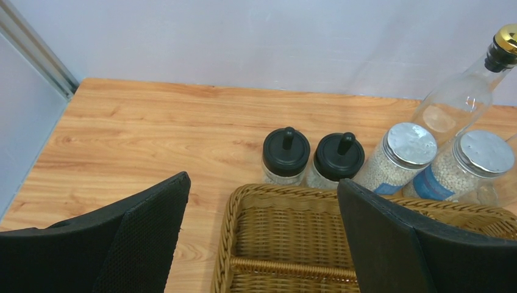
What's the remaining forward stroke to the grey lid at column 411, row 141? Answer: 0.120 m.
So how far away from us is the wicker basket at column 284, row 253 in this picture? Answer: 0.372 m.
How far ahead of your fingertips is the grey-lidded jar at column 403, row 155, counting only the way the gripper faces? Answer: 0.102 m.
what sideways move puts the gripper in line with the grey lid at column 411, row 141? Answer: Right by 0.168 m.
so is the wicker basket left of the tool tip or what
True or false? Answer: False.
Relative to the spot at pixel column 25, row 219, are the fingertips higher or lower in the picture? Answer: Higher.
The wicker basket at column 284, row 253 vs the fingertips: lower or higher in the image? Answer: Lower.
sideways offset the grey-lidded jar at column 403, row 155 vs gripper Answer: Right by 0.154 m.
